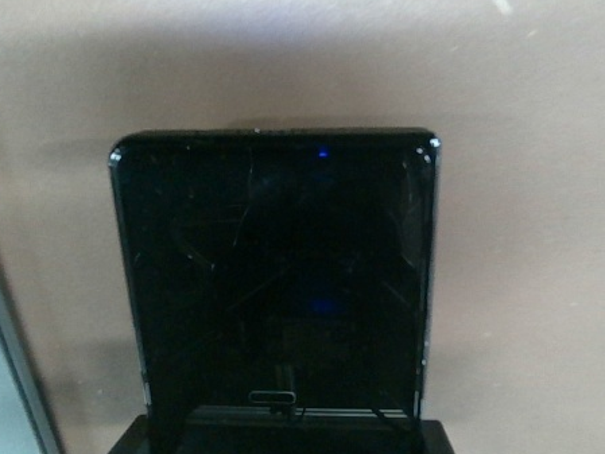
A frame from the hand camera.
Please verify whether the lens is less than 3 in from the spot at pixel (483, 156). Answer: No
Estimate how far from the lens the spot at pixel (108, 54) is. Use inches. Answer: 5.3
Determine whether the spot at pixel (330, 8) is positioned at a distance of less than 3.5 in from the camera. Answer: No
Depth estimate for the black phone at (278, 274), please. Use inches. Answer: 4.7
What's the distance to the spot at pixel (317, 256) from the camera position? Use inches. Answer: 4.6
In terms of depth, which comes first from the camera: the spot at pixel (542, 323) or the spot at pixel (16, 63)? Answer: spot at pixel (16, 63)
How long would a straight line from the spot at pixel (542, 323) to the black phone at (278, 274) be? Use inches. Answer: 3.7
